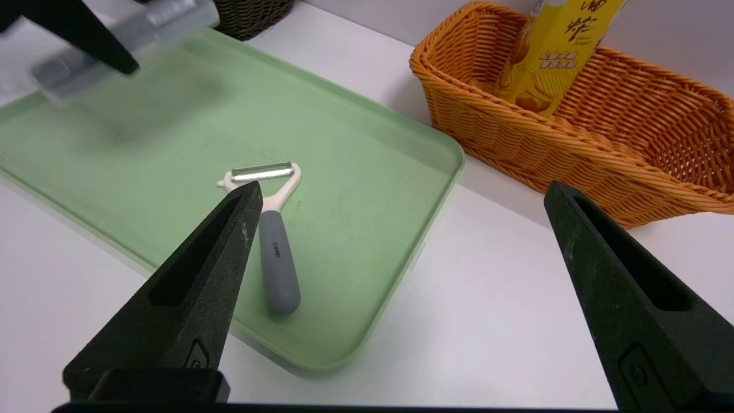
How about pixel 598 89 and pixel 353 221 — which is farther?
pixel 598 89

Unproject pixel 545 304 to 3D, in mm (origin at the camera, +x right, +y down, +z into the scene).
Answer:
(140, 76, 295)

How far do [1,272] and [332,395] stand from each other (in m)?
0.243

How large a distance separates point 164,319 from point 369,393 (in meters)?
0.201

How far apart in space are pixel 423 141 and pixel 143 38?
257 millimetres

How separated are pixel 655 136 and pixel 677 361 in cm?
43.9

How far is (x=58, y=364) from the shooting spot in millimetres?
226

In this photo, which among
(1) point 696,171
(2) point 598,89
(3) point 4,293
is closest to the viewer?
(3) point 4,293

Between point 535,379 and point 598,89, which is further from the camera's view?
point 598,89

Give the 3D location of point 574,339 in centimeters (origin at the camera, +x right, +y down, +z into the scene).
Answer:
(15.5, 9.9, 28.0)

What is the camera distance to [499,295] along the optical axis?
0.294m

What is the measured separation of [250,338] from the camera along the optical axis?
24.9 centimetres

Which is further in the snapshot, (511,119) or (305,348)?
(511,119)

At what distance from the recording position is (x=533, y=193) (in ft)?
1.217

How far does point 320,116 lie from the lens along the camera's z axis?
39.6cm

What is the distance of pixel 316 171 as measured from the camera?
34.6cm

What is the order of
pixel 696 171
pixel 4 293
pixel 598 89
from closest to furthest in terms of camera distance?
pixel 4 293, pixel 696 171, pixel 598 89

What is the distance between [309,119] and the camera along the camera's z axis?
389 mm

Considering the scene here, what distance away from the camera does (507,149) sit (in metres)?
0.353

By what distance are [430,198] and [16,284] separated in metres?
0.317

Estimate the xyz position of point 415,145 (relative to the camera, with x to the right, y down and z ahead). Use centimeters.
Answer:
(4.7, -6.7, 38.7)

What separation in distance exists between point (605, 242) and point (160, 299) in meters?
0.101

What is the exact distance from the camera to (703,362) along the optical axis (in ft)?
0.199
